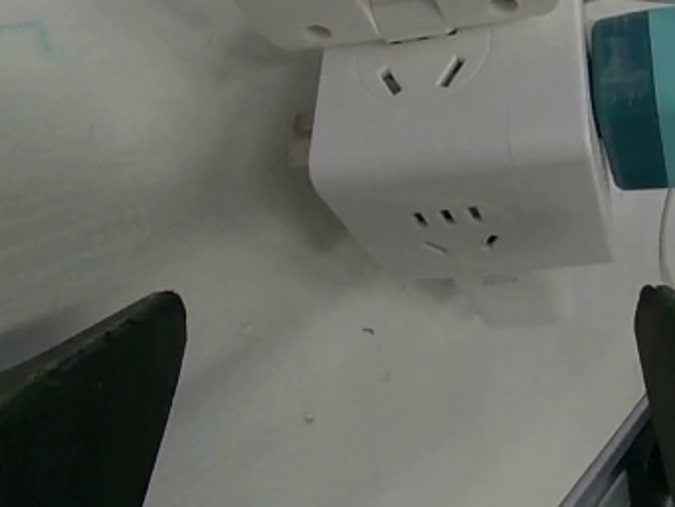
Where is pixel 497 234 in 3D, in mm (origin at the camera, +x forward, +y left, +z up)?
(177, -37, 4)

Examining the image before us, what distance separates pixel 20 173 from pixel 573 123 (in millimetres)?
109

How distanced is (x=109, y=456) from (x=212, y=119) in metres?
0.09

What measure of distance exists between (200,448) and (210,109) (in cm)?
8.1

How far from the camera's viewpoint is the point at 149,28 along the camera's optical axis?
0.573ft

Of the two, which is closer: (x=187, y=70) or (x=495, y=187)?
(x=495, y=187)

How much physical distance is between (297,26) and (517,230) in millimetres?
67

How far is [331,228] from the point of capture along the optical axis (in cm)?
22.0

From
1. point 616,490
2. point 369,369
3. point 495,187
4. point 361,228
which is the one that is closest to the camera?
point 495,187

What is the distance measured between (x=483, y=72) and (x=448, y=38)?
0.01m

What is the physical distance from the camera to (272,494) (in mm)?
214

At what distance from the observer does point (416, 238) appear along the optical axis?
18.2 cm

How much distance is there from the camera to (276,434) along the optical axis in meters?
0.21

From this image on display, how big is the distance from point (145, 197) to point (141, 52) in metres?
0.03

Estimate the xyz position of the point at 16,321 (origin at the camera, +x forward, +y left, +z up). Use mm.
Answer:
(162, 62, -13)

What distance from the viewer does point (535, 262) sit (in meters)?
0.19

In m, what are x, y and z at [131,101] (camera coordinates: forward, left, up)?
(0.174, 0.044, 0.033)

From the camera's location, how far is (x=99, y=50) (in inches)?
6.60

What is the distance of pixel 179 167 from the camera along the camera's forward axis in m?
0.18

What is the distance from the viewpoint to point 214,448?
0.654 feet

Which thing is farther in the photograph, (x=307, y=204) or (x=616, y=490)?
(x=616, y=490)

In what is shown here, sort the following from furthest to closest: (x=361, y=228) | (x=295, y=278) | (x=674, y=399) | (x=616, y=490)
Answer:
(x=616, y=490) → (x=295, y=278) → (x=361, y=228) → (x=674, y=399)
